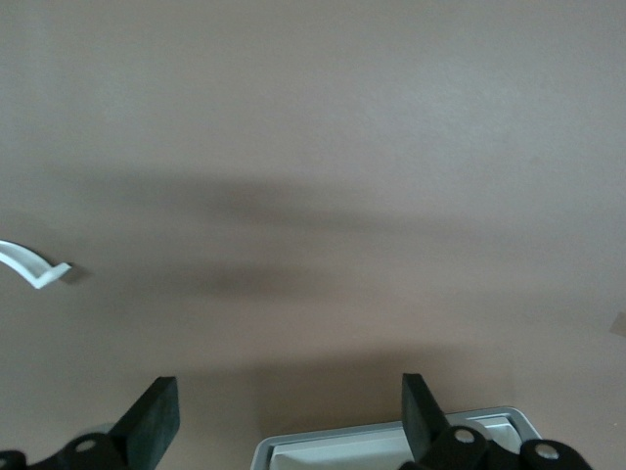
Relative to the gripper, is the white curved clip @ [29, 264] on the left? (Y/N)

Y

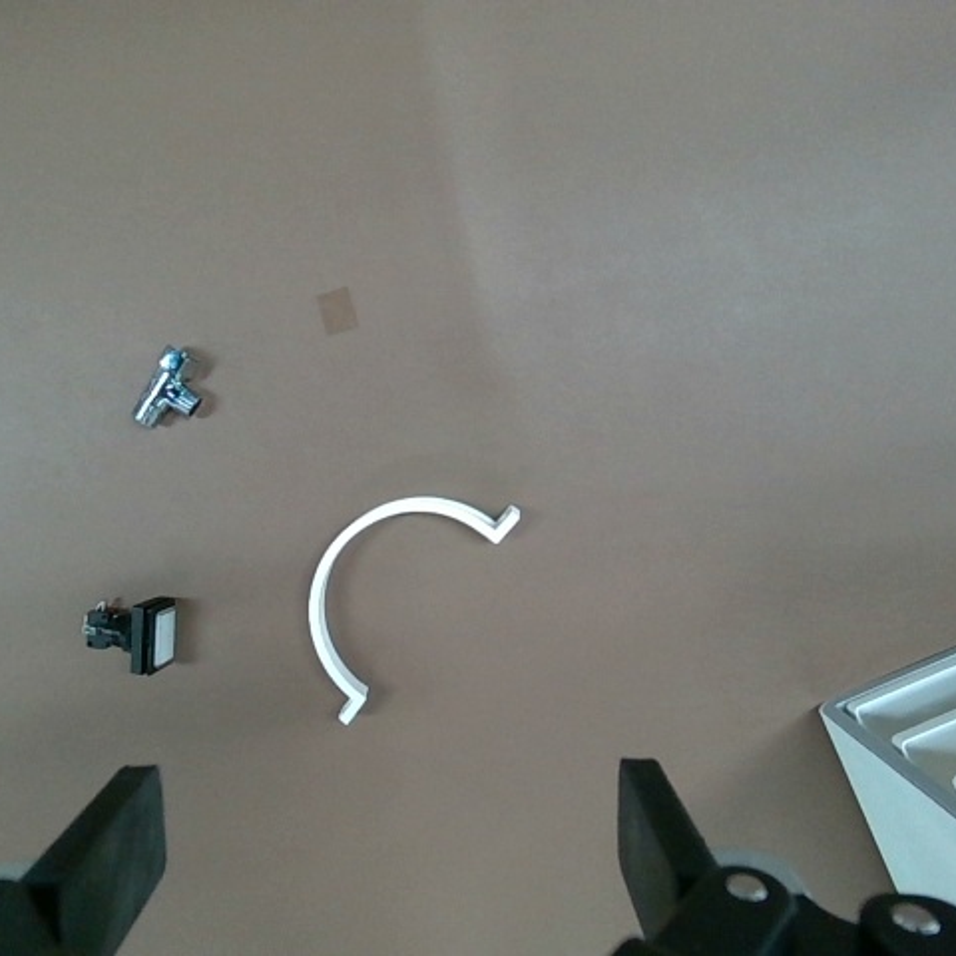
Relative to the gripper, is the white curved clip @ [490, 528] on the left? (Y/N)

N

